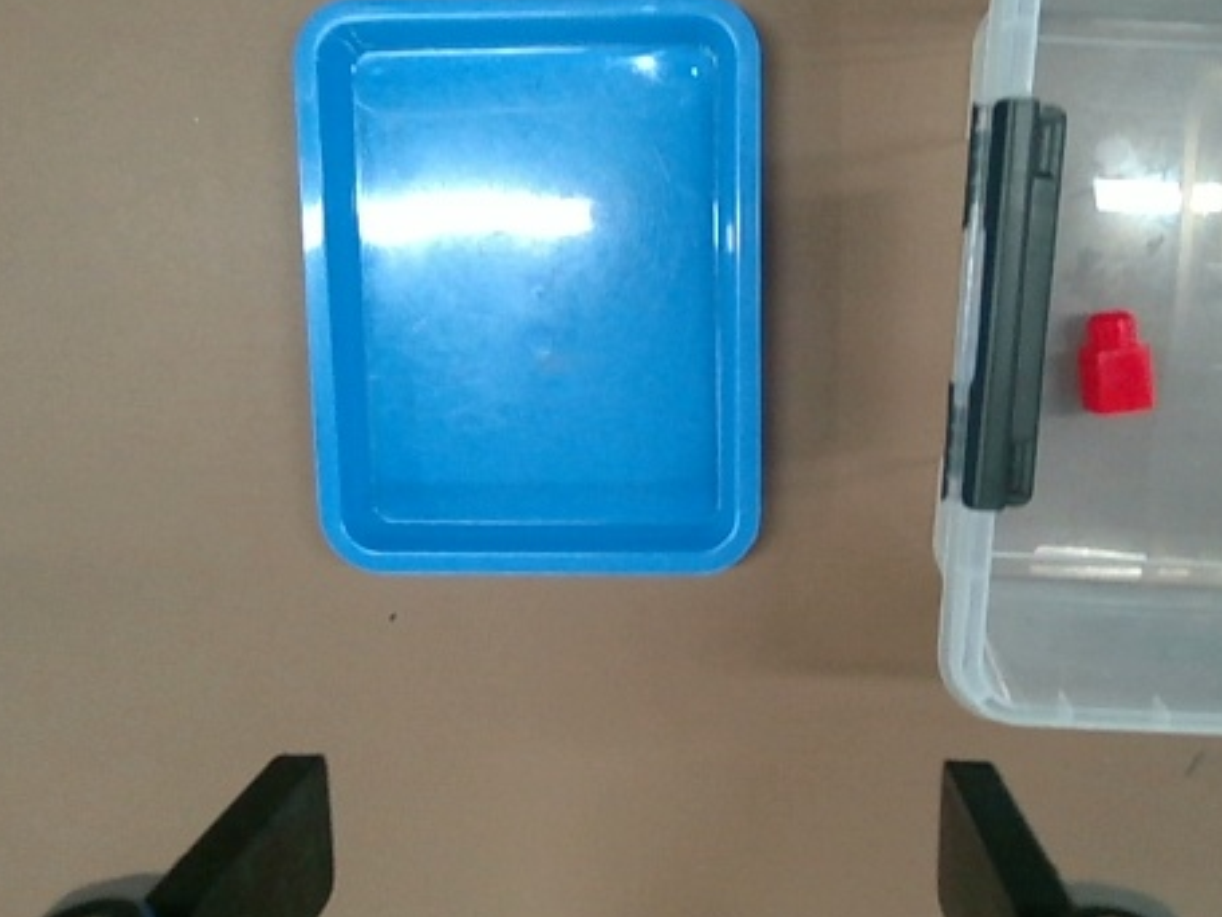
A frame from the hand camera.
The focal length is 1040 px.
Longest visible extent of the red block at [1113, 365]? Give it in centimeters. Approx. 5.8 centimeters
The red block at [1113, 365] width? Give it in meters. Approx. 0.039 meters
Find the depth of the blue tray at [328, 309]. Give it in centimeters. Approx. 60.4 centimeters
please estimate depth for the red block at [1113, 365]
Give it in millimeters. Approx. 584 millimeters
